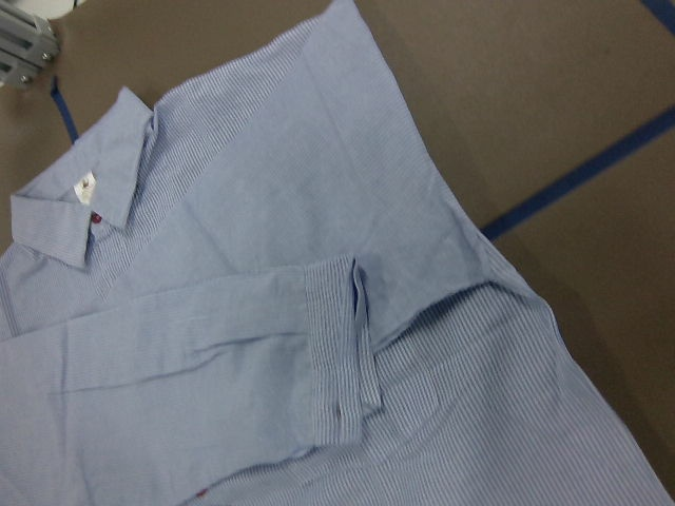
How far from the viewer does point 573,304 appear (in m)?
0.265

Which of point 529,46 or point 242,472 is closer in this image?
point 529,46

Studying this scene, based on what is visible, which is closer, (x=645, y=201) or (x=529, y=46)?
(x=645, y=201)

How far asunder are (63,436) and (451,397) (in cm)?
32.5

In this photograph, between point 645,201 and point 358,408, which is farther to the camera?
point 358,408

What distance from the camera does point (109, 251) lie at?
41.0cm

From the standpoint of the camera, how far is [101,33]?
1.473 feet

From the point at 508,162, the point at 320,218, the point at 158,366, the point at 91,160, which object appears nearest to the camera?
the point at 508,162

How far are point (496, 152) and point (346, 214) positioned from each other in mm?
100

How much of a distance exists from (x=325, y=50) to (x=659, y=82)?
206mm

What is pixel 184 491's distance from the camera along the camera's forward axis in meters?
0.347

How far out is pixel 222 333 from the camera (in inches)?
13.81

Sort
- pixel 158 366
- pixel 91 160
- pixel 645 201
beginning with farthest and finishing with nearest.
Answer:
pixel 91 160 → pixel 158 366 → pixel 645 201

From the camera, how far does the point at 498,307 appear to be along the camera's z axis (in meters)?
0.275

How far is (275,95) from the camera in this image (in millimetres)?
359

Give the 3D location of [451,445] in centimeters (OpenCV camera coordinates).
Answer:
(6.4, 11.1, 27.8)

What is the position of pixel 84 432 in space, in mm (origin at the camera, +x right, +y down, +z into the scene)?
(-206, 147, 394)

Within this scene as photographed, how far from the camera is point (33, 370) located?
0.432 metres

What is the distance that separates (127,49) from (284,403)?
33.8cm

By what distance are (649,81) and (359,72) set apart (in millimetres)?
170

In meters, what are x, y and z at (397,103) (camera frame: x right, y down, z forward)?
(0.037, -0.094, 0.311)

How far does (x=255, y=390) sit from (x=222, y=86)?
0.761 ft

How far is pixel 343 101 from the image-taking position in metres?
0.332
